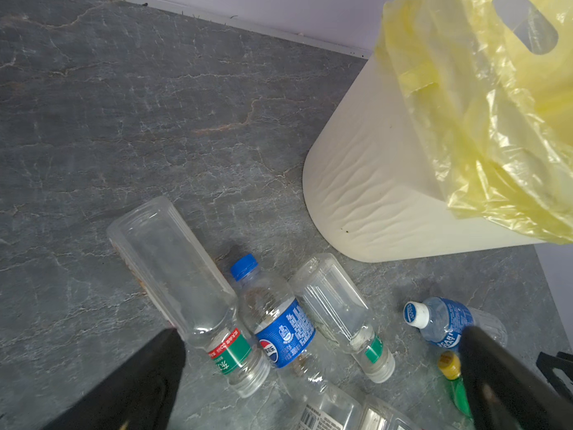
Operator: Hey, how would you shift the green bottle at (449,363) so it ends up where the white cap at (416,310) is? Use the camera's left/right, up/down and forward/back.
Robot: Left by 1.8 inches, up by 2.8 inches, back by 0.1 inches.
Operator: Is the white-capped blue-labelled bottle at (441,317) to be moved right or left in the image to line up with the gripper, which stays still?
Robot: Left.
